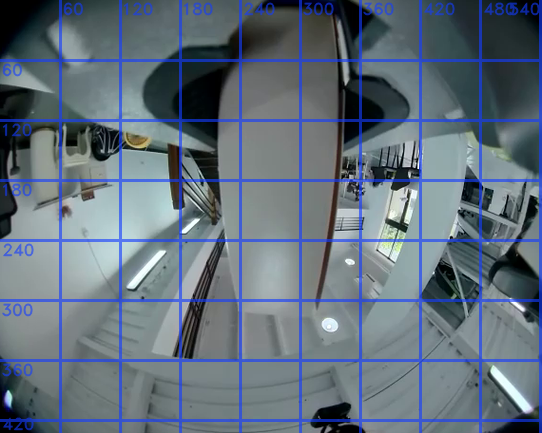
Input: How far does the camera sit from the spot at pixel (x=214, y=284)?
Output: 6.92 m
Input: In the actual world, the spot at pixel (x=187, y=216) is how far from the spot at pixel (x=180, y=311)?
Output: 4.09 m
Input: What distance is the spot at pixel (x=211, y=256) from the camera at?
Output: 4.34 m
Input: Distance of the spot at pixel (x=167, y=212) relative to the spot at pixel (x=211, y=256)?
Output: 1.91 m
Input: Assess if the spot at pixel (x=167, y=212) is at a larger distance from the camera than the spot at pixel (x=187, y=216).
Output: no
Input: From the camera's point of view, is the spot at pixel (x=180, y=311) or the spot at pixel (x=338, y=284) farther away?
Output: the spot at pixel (x=338, y=284)
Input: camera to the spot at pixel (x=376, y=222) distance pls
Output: 7.01 m
